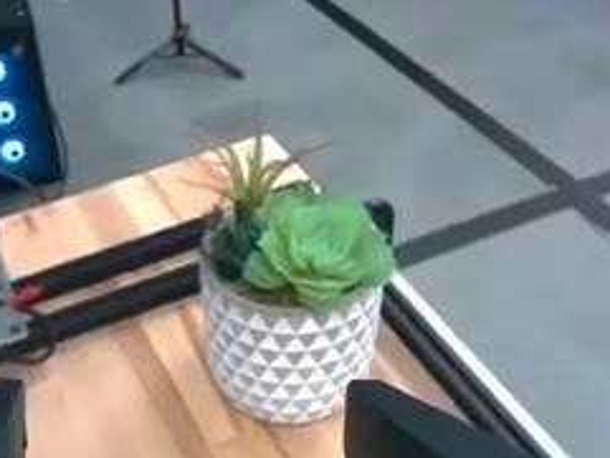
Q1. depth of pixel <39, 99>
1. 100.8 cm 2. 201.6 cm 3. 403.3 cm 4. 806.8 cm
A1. 2

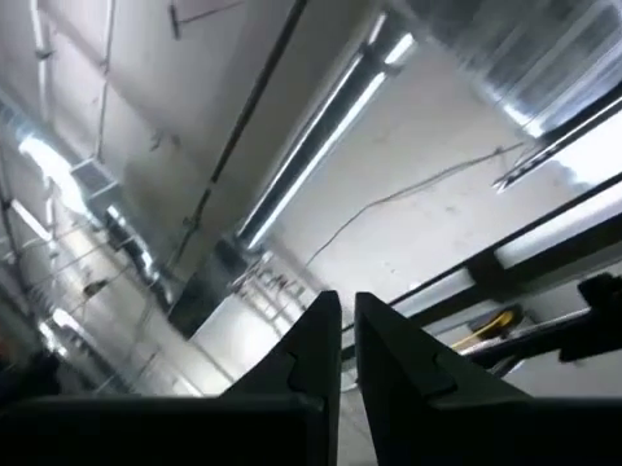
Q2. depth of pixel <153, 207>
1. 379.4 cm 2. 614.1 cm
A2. 1

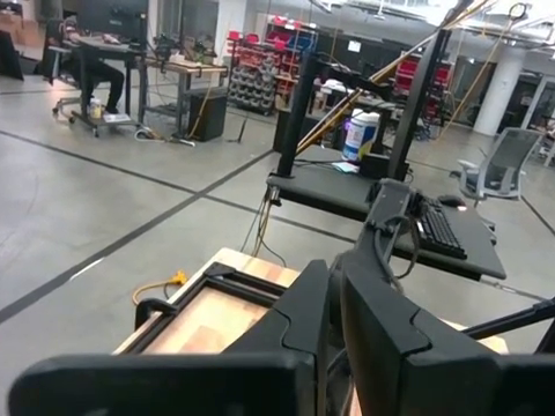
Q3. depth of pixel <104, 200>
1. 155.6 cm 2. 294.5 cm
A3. 2

